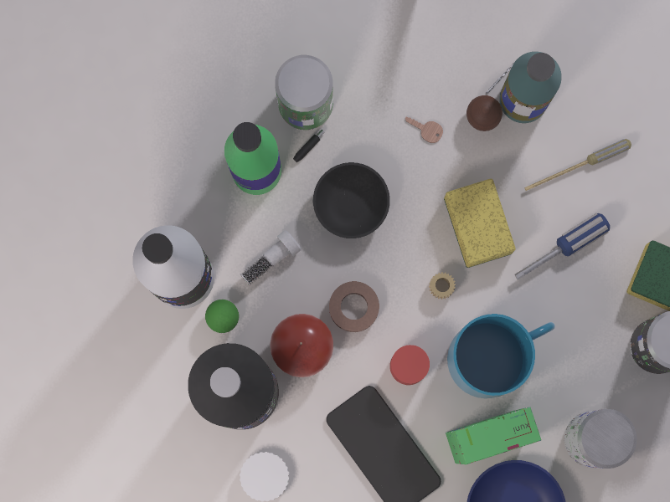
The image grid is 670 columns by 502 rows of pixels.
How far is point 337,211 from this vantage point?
209.3 cm

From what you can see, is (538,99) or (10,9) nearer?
(538,99)

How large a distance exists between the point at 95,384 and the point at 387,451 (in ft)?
1.161

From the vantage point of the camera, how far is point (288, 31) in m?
2.122

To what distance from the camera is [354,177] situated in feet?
6.866

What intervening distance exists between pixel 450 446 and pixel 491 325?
0.150 m

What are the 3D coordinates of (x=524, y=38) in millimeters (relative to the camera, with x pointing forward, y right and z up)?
(2121, 229, 258)

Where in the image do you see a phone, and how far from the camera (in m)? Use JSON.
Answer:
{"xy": [383, 448], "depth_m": 2.057}

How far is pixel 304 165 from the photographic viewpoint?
2.103 meters

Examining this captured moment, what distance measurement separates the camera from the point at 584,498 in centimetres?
205.8

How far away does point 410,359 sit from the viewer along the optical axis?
2024 millimetres

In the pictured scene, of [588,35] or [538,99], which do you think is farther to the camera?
[588,35]

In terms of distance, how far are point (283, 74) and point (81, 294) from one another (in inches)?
14.27

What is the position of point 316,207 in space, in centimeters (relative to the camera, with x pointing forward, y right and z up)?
(206.6, -2.2, 5.2)

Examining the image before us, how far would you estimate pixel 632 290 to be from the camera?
2.049 metres

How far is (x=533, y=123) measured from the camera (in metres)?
2.109

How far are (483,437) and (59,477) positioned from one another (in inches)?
20.34

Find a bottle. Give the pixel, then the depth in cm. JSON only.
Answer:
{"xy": [530, 87], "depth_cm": 196.0}
